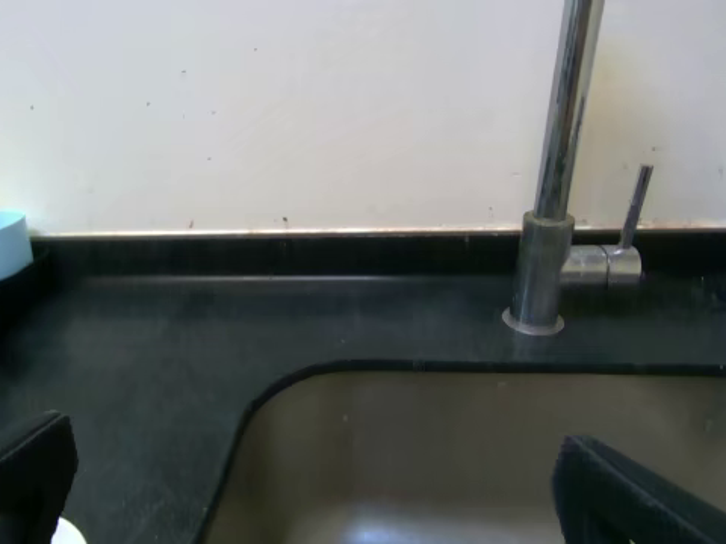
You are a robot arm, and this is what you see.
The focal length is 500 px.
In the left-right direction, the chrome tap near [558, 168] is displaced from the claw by 17.1 centimeters right.
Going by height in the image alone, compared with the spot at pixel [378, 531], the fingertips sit higher.
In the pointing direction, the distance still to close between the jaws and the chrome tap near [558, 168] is 28.4 centimeters.
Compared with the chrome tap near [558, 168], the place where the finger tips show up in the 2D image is lower.
